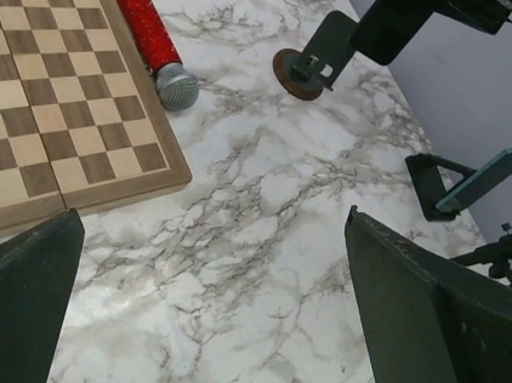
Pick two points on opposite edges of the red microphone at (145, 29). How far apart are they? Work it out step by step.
Real size ≈ 4.1 cm
Opposite edges: (134, 36), (163, 21)
Size in pixels = √((163 - 134)² + (36 - 21)²) = 33 px
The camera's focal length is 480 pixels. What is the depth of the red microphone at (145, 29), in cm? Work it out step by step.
Depth = focal length · real size / size in pixels = 480 · 4.1 / 33 = 59.6 cm
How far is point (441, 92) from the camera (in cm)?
85.7
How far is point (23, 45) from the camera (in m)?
0.488
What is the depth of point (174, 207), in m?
0.524
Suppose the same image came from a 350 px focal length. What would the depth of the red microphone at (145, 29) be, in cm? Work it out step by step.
Depth = focal length · real size / size in pixels = 350 · 4.1 / 33 = 43.5 cm
